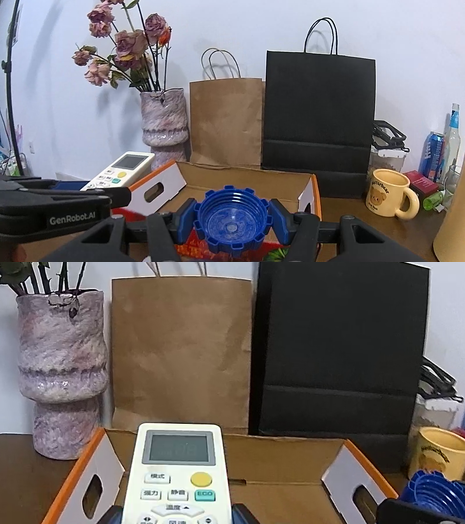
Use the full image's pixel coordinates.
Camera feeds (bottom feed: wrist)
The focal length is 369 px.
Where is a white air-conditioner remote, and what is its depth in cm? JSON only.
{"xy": [178, 517], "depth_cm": 14.4}
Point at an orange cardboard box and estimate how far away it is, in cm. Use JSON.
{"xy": [279, 488], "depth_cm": 47.5}
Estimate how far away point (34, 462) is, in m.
0.512
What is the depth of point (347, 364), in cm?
47.0
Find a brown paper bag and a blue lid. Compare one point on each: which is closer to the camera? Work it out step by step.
Brown paper bag: pixel (181, 355), depth ≈ 51.6 cm
Blue lid: pixel (437, 500), depth ≈ 14.9 cm
Compare the depths: 14.9 < 51.6
Closer: blue lid
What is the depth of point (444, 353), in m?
0.568
